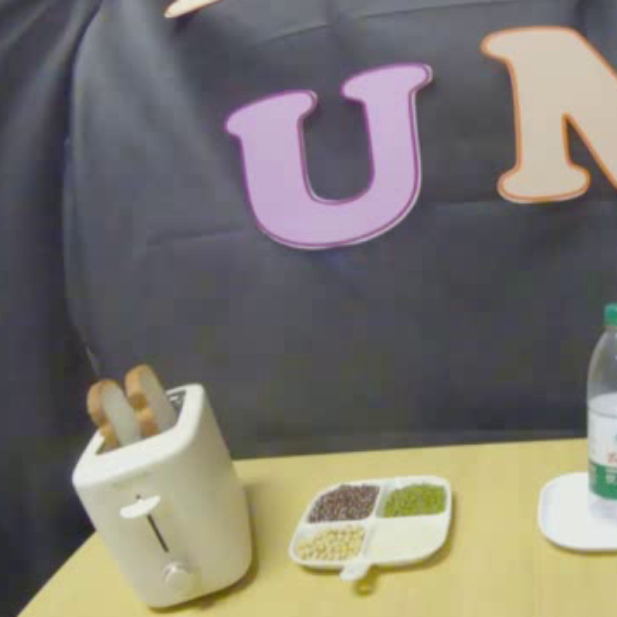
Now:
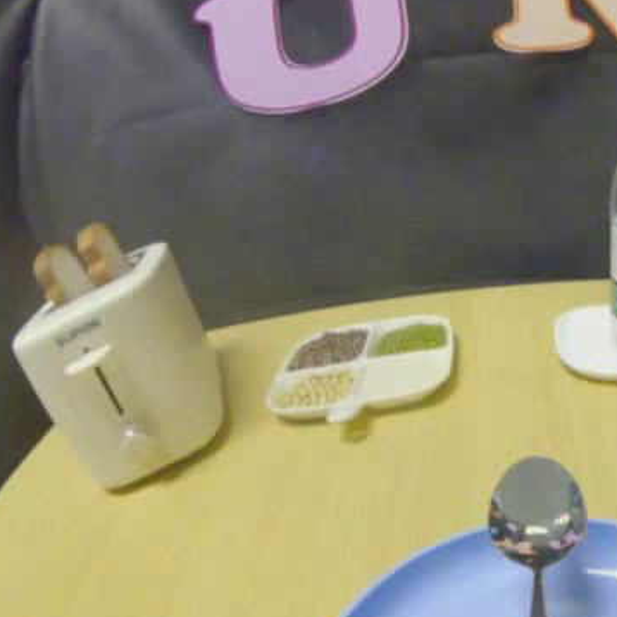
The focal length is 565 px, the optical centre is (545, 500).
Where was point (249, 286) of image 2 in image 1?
[275, 422]
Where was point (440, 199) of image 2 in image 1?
[449, 353]
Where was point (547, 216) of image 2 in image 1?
[544, 367]
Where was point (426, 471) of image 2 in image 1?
out of view
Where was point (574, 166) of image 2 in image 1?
[571, 315]
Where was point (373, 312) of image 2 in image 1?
[385, 465]
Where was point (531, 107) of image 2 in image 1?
[532, 254]
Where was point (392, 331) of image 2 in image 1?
[399, 490]
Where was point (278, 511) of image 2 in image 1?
out of view
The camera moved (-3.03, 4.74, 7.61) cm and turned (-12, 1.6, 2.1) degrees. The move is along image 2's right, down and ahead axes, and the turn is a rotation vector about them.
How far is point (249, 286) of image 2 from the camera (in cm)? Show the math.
Same point in image 1: (275, 422)
Lens distortion: too large to triangulate
Depth by eye ≈ 60.3 cm
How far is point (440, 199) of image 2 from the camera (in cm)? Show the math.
Same point in image 1: (449, 353)
Lens distortion: too large to triangulate
Depth by eye ≈ 55.4 cm
